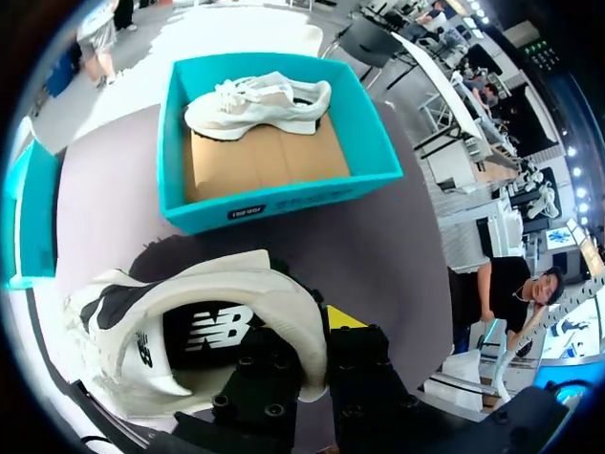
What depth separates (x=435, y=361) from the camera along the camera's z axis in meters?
0.465

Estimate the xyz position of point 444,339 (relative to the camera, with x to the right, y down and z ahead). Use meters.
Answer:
(0.496, 0.398, 0.495)

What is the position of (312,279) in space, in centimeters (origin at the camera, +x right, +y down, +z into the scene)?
(1.8, 10.0, 37.6)

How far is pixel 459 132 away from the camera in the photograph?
1273 mm

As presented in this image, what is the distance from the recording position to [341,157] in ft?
1.463

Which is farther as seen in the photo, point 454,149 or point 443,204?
point 443,204

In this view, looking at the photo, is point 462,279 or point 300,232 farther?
point 462,279

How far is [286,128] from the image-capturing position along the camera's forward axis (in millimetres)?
393

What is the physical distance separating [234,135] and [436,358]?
0.873 m

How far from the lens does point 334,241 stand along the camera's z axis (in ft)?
1.335

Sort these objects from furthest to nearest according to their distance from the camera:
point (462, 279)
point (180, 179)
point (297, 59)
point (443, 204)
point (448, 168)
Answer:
point (443, 204), point (448, 168), point (462, 279), point (297, 59), point (180, 179)

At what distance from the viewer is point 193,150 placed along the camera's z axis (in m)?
0.330

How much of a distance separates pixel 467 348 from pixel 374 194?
250.0 cm

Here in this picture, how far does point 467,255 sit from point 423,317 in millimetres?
2269

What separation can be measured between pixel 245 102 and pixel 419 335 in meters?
0.701

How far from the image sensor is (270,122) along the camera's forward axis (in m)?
0.378

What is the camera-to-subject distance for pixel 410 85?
2200 millimetres
